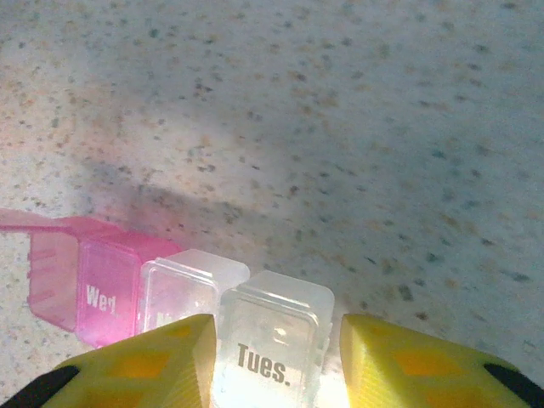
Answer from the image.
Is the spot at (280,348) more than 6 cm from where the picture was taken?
yes
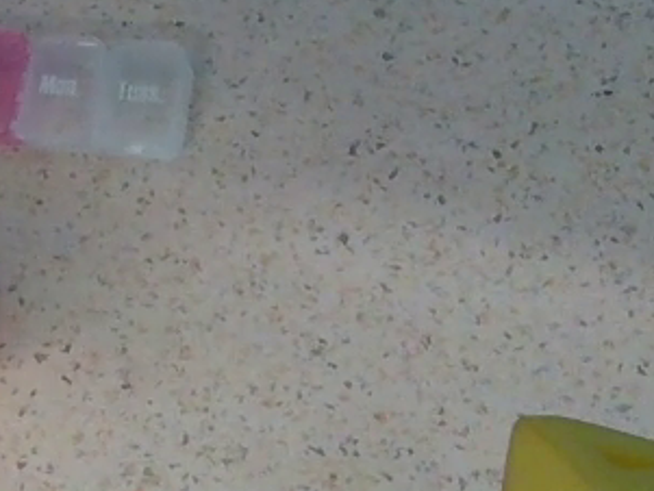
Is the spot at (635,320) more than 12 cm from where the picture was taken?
yes
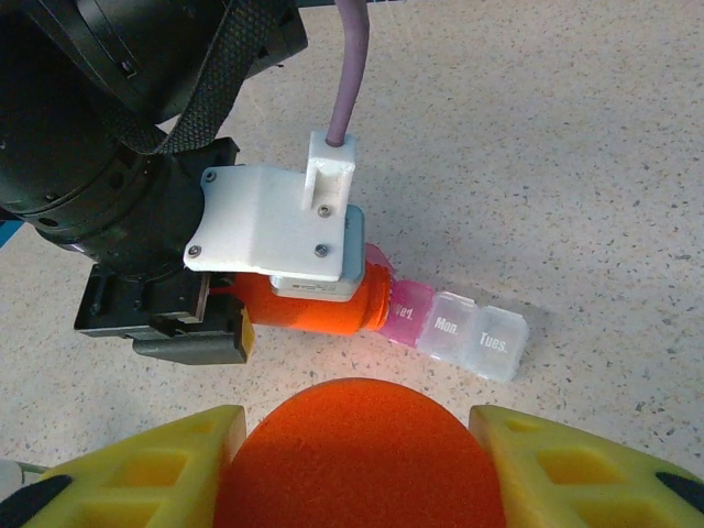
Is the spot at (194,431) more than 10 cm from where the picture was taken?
no
